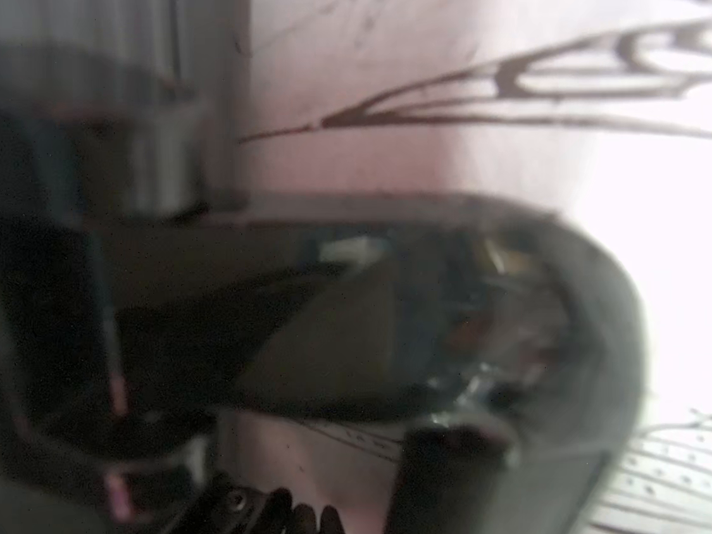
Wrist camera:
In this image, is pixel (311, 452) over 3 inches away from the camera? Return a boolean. True
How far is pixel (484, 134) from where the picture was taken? 2.3 inches.
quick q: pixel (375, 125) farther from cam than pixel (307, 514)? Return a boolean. False
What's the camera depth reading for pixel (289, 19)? 2.5 inches.
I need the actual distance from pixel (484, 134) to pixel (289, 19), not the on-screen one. 1.2 inches.
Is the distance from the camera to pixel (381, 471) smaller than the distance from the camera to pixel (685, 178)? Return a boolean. False
